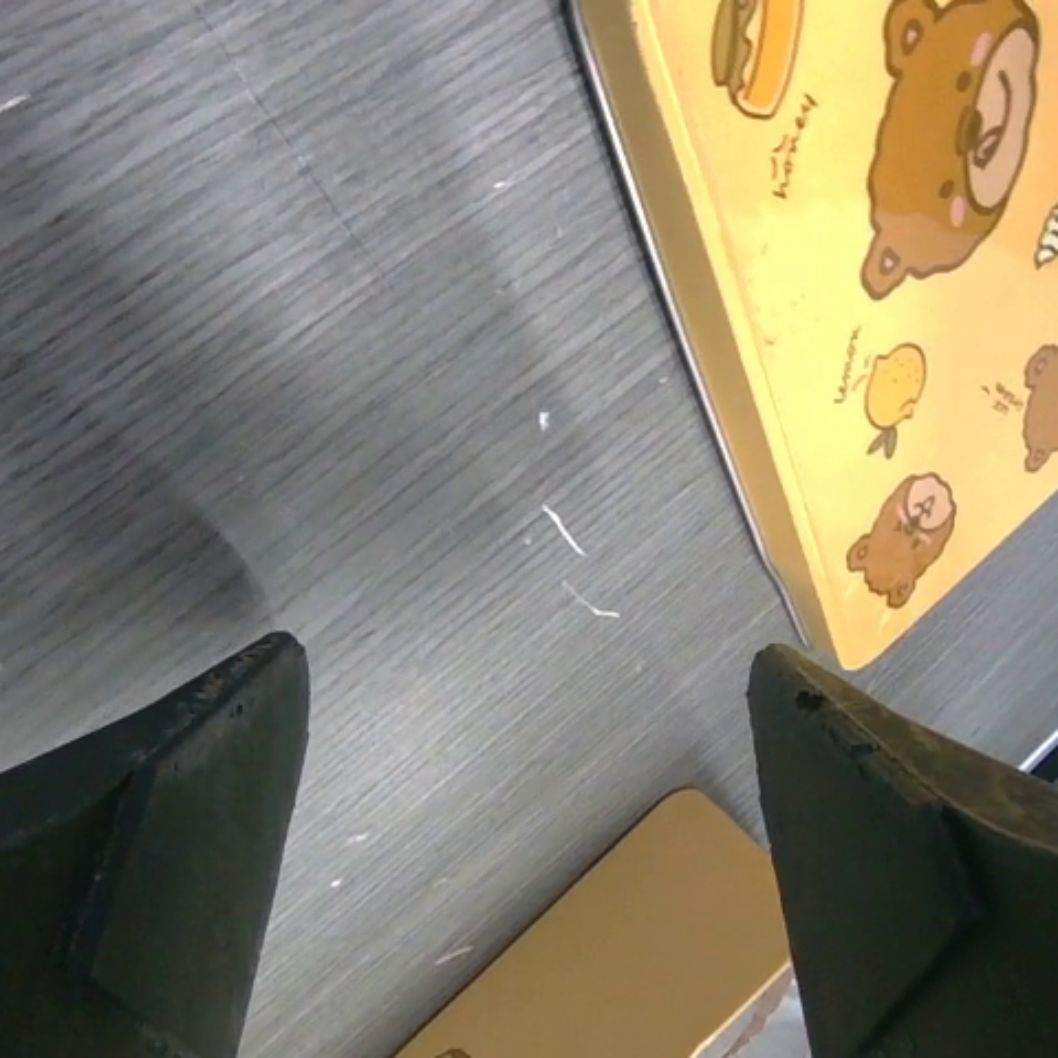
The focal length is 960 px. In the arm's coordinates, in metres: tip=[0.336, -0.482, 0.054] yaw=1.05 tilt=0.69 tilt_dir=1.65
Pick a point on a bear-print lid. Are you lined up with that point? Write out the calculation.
Bear-print lid: pixel (887, 148)
Spot straight below the gripper: (437, 573)
Gap right in the picture ≈ 0.083 m
Gap up in the picture ≈ 0.067 m
Picture right, in the arm's axes = (cos(yaw), sin(yaw)) = (cos(1.05), sin(1.05)) = (0.498, 0.867)
Picture up, in the arm's axes = (-sin(yaw), cos(yaw)) = (-0.867, 0.498)
Move = gap right × picture right + gap up × picture up = 0.083 × (0.498, 0.867) + 0.067 × (-0.867, 0.498) = (-0.017, 0.105) m
Target = tip + move = (0.336, -0.482) + (-0.017, 0.105) = (0.319, -0.377) m
Distance to move = √((-0.017)² + 0.105²) = 0.106 m
Lined up (within 0.02 m)? 0.106 ≥ 0.02, so no
